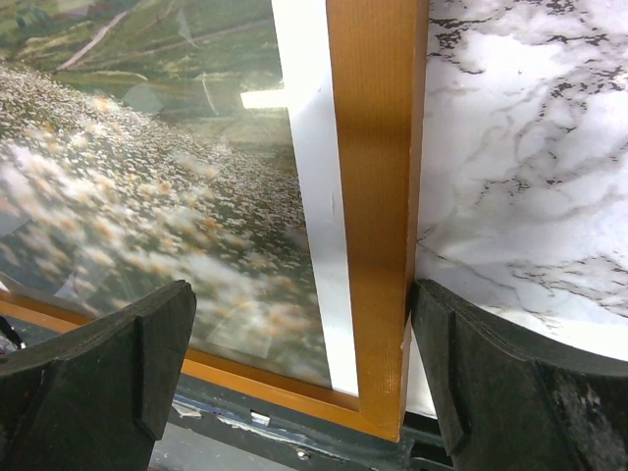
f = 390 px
Q: Is the gap between the camera and point (471, 236) smaller than 20 cm?
A: Yes.
Q: what's the real distance point (275, 231) to point (99, 355)
A: Roughly 8 cm.
Q: How far off is point (275, 231) from whoever took this picture?
A: Roughly 15 cm.
